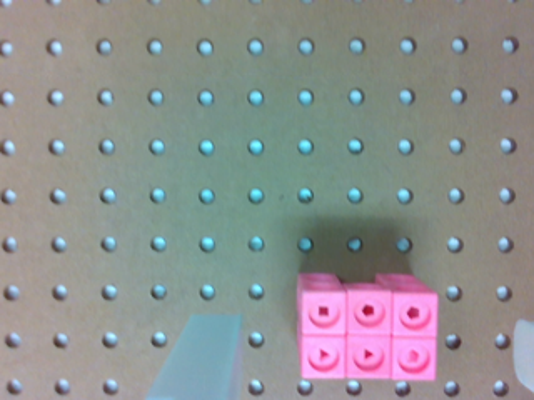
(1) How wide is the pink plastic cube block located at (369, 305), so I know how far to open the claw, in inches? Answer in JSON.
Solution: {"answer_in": 0.7}
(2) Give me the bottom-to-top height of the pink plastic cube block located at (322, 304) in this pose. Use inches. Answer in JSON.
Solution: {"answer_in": 1.6}
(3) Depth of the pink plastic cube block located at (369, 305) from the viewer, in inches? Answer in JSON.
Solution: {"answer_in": 8.9}
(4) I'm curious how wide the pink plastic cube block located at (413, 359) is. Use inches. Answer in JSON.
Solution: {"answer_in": 0.7}
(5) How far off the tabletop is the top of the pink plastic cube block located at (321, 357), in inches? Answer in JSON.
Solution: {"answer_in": 1.5}
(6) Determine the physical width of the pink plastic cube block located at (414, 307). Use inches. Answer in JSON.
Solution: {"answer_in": 0.8}
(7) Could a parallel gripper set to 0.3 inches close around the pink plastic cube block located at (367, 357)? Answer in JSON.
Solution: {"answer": false}
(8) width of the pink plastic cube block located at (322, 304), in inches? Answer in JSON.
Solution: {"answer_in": 0.7}
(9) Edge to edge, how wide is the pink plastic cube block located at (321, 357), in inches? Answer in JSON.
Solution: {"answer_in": 0.7}
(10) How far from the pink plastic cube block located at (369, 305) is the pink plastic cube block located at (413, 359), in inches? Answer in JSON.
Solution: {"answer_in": 1.2}
